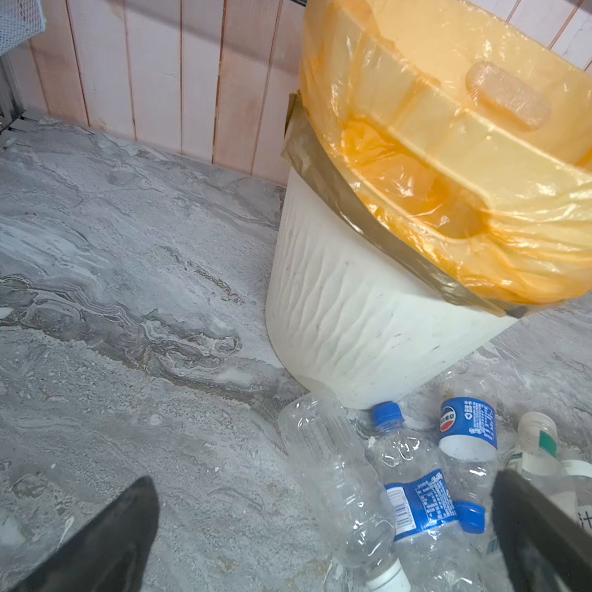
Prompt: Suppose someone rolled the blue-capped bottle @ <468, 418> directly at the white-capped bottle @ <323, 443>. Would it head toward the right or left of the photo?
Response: left

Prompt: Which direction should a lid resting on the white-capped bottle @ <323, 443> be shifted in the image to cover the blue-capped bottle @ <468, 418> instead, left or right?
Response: right

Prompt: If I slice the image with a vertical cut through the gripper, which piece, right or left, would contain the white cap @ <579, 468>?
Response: right

